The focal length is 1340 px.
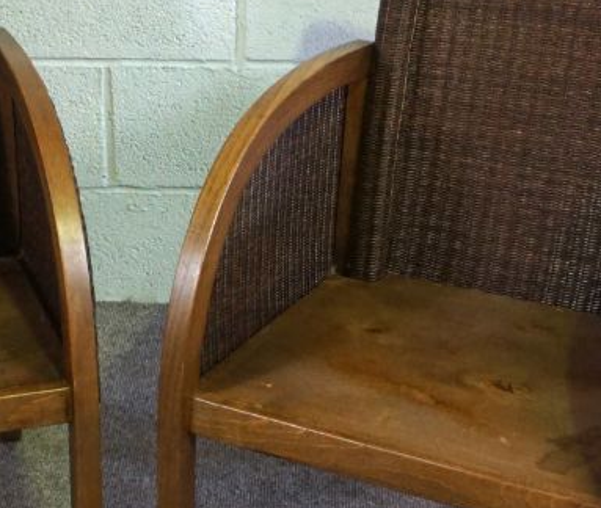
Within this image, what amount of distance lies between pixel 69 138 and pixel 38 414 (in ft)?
3.05

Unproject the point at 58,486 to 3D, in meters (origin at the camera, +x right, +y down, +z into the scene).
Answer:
(-0.33, 0.32, 1.78)

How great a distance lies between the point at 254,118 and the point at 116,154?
0.90m

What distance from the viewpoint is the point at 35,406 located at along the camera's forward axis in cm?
132

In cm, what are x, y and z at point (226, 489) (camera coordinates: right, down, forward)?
(-10, 32, 179)

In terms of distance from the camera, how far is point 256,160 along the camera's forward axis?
1334mm

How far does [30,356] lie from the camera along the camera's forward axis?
138 cm

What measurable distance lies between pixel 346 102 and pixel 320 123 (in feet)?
0.23

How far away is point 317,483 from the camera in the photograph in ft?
5.95

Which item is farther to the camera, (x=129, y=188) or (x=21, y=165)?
(x=129, y=188)

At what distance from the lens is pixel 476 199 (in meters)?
1.59

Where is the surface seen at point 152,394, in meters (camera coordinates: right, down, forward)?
(-0.22, 0.21, 2.02)

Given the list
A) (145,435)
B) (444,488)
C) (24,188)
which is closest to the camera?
(444,488)

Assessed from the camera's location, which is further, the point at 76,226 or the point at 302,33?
the point at 302,33

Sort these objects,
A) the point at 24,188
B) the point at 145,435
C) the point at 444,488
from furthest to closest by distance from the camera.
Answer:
the point at 145,435
the point at 24,188
the point at 444,488

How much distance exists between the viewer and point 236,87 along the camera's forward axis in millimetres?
2142

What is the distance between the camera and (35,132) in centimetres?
135

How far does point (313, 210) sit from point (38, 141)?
0.35 metres

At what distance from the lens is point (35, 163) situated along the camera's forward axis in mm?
1371

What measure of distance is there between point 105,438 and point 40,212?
574 mm

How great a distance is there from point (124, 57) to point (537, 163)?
82 centimetres

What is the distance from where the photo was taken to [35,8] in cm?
208
